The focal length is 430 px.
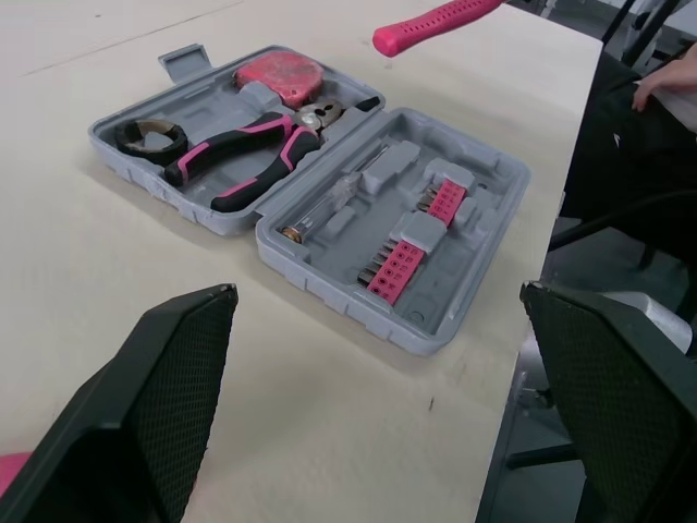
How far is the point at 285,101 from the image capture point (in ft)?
1.100

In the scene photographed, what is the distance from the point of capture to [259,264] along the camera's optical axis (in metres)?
0.243

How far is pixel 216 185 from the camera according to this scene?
0.263 metres

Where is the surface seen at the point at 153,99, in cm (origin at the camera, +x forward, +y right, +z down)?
(28.8, -13.3, -11.1)

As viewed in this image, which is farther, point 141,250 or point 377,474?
point 141,250

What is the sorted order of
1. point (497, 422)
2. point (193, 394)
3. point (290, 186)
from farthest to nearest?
point (290, 186) → point (497, 422) → point (193, 394)

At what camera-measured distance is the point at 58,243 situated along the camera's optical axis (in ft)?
0.749

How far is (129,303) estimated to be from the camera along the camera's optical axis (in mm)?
213

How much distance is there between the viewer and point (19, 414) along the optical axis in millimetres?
174

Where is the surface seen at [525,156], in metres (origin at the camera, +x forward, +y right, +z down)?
(0.381, 0.158, -0.096)

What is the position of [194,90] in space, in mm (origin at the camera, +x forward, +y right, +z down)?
(312, -113, -127)

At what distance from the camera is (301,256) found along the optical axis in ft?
0.743

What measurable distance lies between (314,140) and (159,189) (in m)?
0.111

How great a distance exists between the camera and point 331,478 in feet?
0.588

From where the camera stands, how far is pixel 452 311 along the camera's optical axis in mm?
219

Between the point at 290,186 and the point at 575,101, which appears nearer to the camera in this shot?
the point at 290,186

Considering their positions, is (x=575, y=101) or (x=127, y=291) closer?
(x=127, y=291)

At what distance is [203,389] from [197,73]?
0.302 metres

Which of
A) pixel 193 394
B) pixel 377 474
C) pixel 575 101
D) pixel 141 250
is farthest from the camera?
pixel 575 101

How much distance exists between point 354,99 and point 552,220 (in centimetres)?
18.8

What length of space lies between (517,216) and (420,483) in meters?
0.211

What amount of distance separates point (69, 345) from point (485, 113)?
0.394 meters
